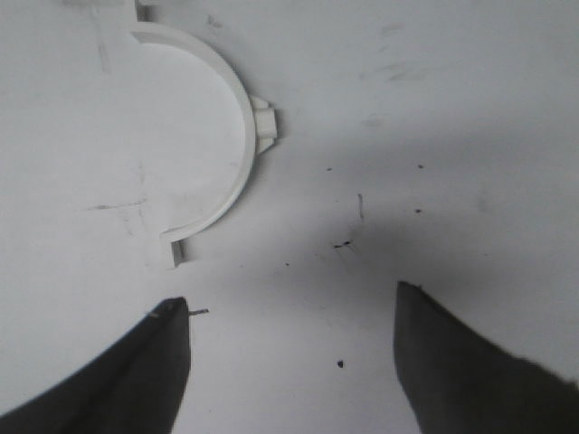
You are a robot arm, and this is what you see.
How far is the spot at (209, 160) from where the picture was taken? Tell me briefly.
In camera coordinates, the spot at (209, 160) has a depth of 268 mm.
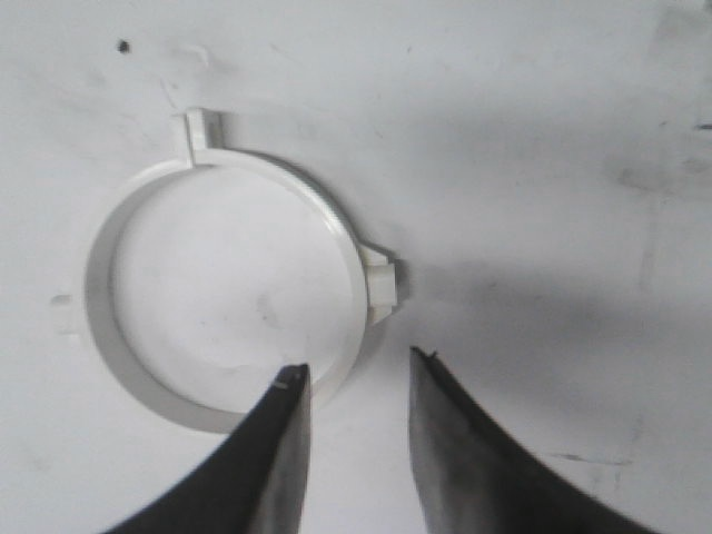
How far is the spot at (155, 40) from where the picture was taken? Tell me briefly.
In camera coordinates, the spot at (155, 40) has a depth of 227 mm.
